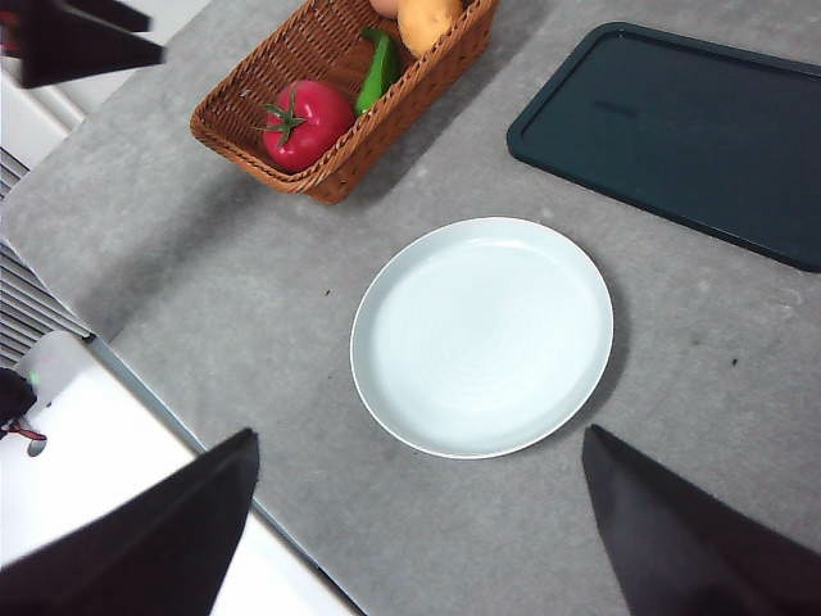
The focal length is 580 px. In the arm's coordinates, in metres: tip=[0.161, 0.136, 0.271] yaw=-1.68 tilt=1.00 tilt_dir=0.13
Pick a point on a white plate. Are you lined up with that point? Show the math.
White plate: at (484, 338)
Spot straight below the gripper: (574, 599)
Error right in the image ~ -0.036 m
Error up in the image ~ 0.165 m
Image right, in the arm's axes = (cos(yaw), sin(yaw)) = (cos(-1.68), sin(-1.68)) = (-0.109, -0.994)
Image up, in the arm's axes = (-sin(yaw), cos(yaw)) = (0.994, -0.109)
Move = error right * image right + error up * image up = -0.036 * (-0.109, -0.994) + 0.165 * (0.994, -0.109) = (0.168, 0.018) m
Target = tip + move = (0.161, 0.136) + (0.168, 0.018) = (0.329, 0.154) m
Length of the move = sqrt(0.168**2 + 0.018**2) = 0.169 m
Lined up (within 0.02 m)? 0.169 >= 0.02, so no
